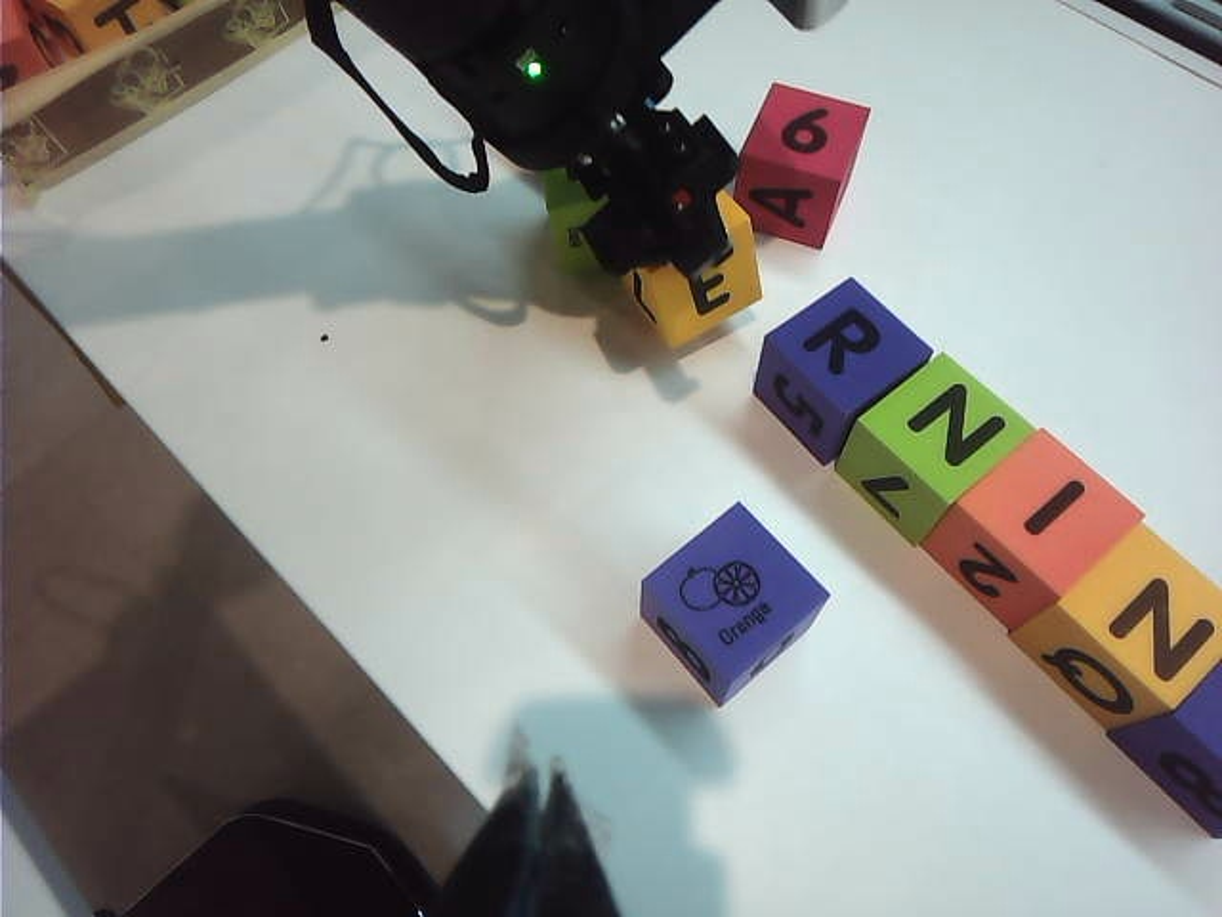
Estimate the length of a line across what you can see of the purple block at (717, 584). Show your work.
Real size ≈ 5.3 cm
Edge pixels: (684, 546), (778, 654)
Apparent size = √((778 − 684)² + (654 − 546)²) = 143 px
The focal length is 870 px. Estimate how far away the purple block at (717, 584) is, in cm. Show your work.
Distance = focal length × real size / apparent size = 870 × 5.3 / 143 = 32.2 cm
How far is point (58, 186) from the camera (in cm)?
48.9
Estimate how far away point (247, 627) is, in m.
1.139
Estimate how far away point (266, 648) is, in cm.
112.7
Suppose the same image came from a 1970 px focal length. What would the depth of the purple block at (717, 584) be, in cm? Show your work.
Distance = focal length × real size / apparent size = 1970 × 5.3 / 143 = 73.0 cm
